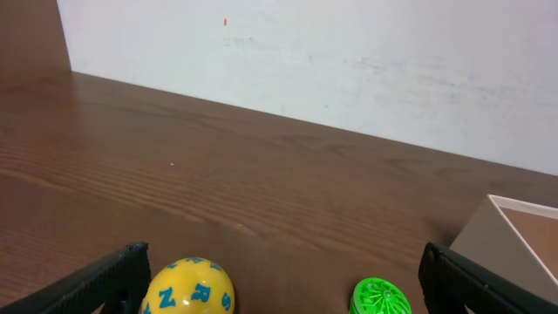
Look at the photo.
<question>What's the image-vertical offset of the green disc at pixel (378, 299) from the gripper's line in the wrist camera? Measure in millimetres.</question>
<answer>Down by 146 millimeters</answer>
<question>After going 69 millimeters forward, am I still short of the green disc at pixel (378, 299)? Yes or no?</question>
<answer>Yes</answer>
<question>How far is the green disc at pixel (378, 299) displaced sideways from the gripper fingers? Measure in millimetres.</question>
<answer>Right by 85 millimeters</answer>
